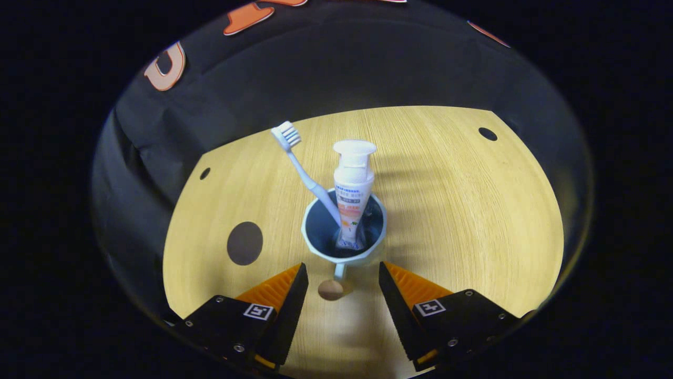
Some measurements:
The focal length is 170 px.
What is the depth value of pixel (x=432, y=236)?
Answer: roughly 20.3 centimeters
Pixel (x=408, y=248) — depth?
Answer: roughly 20.5 centimeters
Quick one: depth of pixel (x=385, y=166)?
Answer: roughly 28.0 centimeters
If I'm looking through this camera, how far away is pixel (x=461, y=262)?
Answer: roughly 17.0 centimeters
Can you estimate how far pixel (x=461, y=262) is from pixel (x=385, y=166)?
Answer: roughly 21.6 centimeters
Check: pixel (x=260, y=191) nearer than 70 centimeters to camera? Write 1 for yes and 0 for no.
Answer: 1
